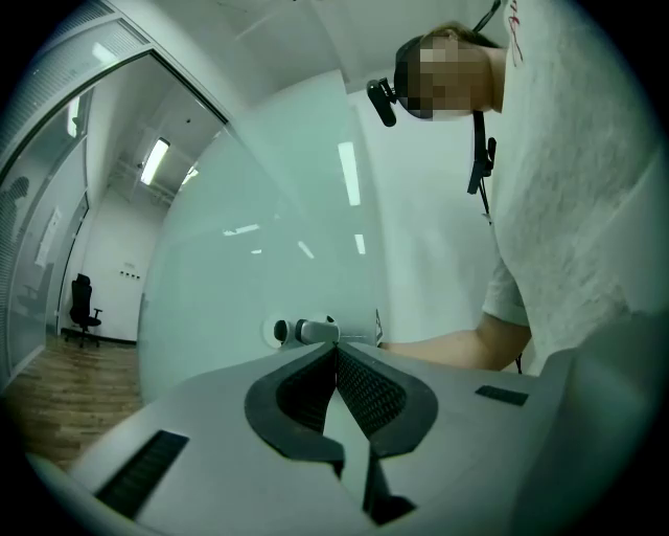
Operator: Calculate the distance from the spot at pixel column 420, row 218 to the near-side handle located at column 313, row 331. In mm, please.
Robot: 411
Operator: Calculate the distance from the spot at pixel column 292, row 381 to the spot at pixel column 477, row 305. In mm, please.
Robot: 429
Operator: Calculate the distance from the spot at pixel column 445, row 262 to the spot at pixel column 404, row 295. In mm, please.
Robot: 138
